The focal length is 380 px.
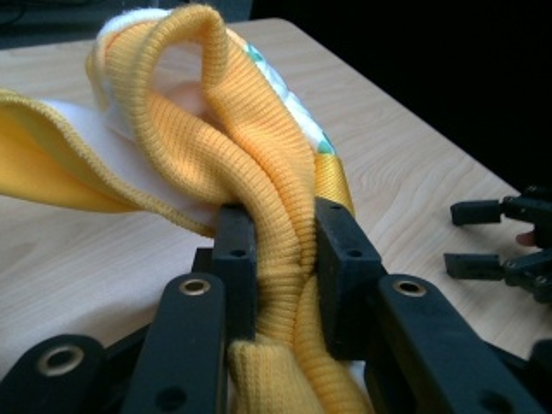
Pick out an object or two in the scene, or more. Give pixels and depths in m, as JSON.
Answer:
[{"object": "worktop", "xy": [50, 250], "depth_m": 0.235}, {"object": "garment", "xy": [257, 163], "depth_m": 0.095}]

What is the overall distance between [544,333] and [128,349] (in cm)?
36.4

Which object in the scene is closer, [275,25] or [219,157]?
[219,157]

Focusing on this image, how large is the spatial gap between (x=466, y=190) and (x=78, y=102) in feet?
1.33

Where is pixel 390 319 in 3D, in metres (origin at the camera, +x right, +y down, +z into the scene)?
(0.020, 0.019, 0.066)

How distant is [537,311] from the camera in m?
0.34

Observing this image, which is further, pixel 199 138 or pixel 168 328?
pixel 199 138

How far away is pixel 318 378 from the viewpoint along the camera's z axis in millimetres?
78

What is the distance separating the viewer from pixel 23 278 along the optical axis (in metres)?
0.22

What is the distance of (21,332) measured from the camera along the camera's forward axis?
0.20 meters

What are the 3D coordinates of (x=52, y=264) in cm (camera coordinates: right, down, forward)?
(-14.5, 3.7, 23.0)

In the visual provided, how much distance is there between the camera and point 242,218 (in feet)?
0.30

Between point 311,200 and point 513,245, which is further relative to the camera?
point 513,245

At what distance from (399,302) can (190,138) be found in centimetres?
5.9

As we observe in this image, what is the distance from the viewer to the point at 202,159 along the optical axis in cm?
9.1

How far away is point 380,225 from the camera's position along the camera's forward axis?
347mm

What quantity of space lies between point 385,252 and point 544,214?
130mm

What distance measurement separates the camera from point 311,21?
1191 mm
